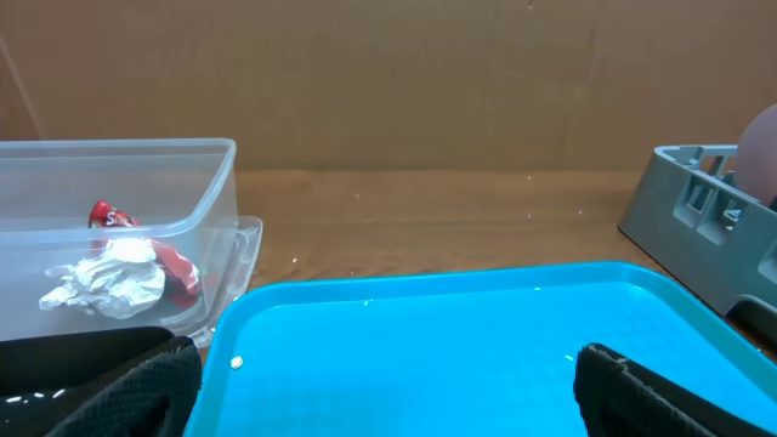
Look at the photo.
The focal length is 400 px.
The grey dish rack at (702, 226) lies ahead of the gripper tips, along the gripper axis, by 268 millimeters.
In this image, the grey dish rack sits on the gripper's right.
